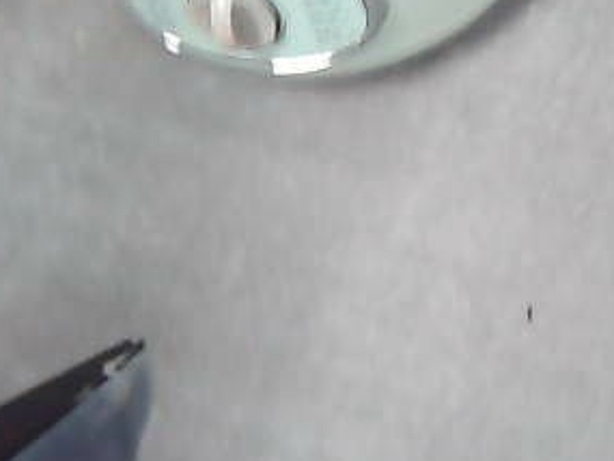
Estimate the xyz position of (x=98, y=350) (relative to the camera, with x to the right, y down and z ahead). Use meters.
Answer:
(-0.094, 0.054, 0.475)

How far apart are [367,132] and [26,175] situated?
0.577 feet

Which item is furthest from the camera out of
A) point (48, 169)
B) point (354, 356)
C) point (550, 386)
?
point (48, 169)

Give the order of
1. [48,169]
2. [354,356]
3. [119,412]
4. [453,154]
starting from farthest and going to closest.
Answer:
[48,169] > [453,154] > [354,356] > [119,412]

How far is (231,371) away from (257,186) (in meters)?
0.09

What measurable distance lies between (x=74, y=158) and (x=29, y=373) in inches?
4.42

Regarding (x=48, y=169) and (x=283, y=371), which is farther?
(x=48, y=169)

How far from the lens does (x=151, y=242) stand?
0.49 metres

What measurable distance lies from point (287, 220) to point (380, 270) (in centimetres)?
5.4

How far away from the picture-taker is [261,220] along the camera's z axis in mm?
481

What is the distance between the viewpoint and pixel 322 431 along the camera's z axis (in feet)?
1.41

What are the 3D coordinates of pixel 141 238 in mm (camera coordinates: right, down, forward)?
(-79, 3, 494)

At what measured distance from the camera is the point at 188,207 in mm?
495

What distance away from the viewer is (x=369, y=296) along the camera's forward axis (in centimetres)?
44.9

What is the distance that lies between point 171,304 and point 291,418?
0.273 ft

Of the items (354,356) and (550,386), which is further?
(354,356)

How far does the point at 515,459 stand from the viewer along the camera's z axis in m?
0.40

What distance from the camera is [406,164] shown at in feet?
1.55

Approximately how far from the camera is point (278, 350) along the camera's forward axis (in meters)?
0.45

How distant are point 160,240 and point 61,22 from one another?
0.510 ft

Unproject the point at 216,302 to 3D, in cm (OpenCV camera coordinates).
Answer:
(-4.1, 3.3, 46.9)

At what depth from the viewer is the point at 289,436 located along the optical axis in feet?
1.42

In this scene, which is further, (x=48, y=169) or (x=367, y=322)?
(x=48, y=169)
